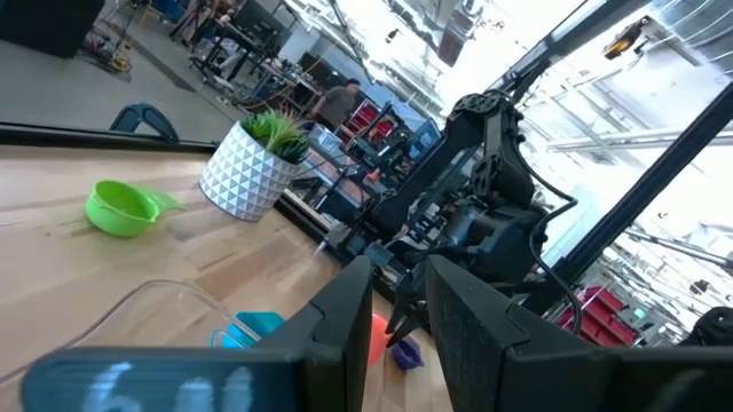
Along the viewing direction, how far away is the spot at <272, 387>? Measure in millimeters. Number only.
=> 36
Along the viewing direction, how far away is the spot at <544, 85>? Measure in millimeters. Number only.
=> 4086
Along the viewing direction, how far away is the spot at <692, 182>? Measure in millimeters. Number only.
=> 3513
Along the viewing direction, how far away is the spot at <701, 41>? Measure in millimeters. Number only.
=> 2038
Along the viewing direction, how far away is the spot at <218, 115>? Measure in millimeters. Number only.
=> 4911
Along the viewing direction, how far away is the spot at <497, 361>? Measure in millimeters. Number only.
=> 62
